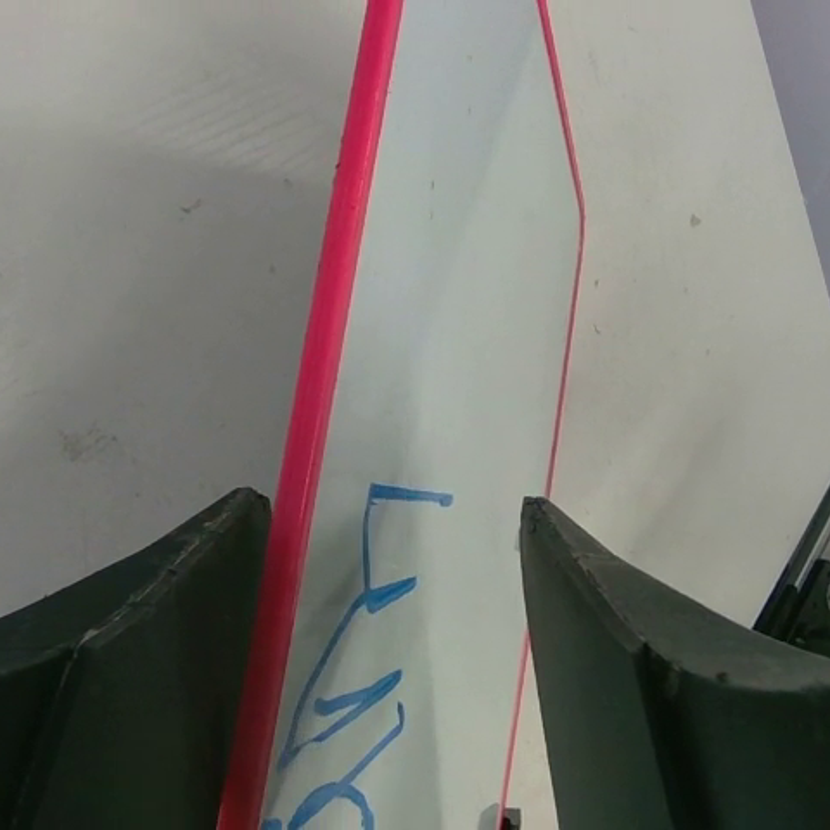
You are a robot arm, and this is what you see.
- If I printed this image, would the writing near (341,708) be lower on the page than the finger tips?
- Yes.
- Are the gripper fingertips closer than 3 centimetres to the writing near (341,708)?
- No.
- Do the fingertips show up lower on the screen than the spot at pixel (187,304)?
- Yes.
